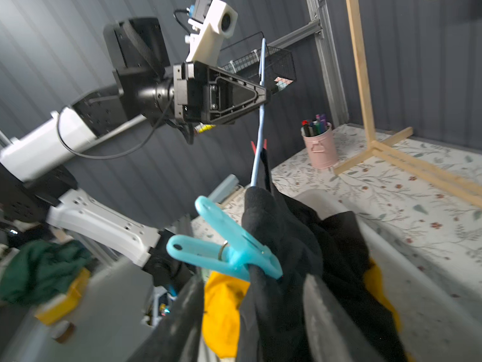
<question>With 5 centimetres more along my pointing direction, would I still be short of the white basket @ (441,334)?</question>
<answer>yep</answer>
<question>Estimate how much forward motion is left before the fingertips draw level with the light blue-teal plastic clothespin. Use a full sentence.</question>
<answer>Only counting the approach direction, the light blue-teal plastic clothespin is forward of the fingertip plane by 1.3 centimetres.</answer>
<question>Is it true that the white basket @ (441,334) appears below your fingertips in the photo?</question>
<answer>Yep.</answer>
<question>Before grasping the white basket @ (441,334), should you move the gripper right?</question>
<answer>yep</answer>
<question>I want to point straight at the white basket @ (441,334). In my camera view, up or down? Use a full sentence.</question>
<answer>For the jaws to point directly at the white basket @ (441,334), the camera frame direction is down.</answer>
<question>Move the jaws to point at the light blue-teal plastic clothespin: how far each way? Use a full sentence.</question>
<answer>Pointing the fingers straight at the light blue-teal plastic clothespin calls for a shift of 0.4 centimetres to the left and 0.5 centimetres up.</answer>
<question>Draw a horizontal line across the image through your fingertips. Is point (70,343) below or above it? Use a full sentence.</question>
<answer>In the image, point (70,343) is below the fingertips.</answer>
